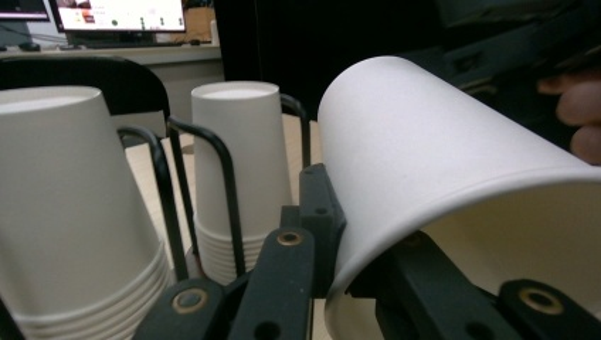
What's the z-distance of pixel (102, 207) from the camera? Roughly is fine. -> 5 in
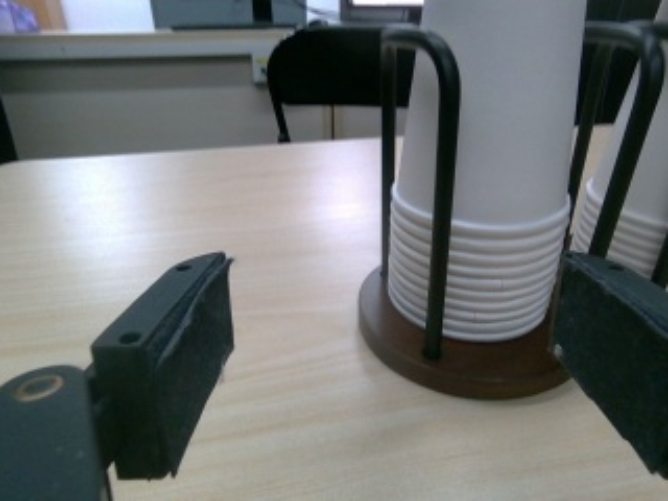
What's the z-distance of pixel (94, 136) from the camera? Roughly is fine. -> 57 in
